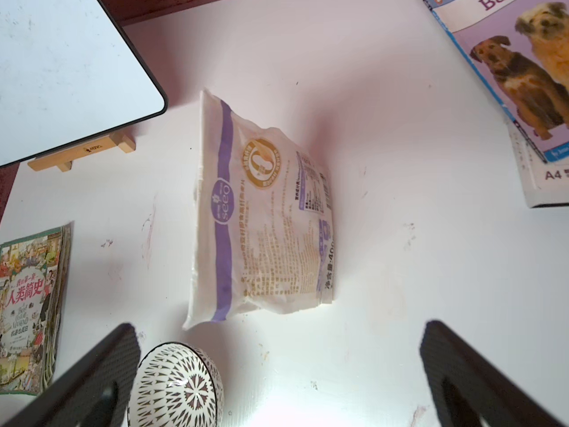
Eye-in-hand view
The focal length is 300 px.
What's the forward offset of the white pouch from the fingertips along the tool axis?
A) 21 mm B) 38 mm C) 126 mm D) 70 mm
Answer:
C)
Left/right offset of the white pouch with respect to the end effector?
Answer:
left 10 mm
